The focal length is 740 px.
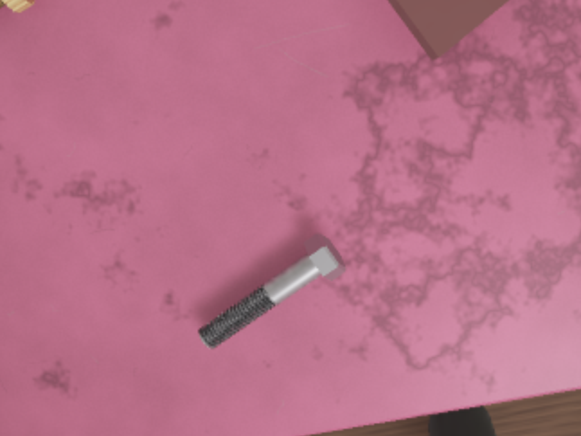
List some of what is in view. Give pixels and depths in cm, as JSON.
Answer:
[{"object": "bolt", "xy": [276, 290], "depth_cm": 27.6}]

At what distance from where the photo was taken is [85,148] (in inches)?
11.37

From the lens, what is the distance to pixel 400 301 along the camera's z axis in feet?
0.93

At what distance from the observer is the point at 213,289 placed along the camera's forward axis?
29.3 cm

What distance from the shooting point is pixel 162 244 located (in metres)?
0.29

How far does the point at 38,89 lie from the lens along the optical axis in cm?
28.7

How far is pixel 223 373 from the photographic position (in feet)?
0.98

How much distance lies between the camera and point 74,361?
305 millimetres

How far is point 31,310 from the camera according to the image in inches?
11.93
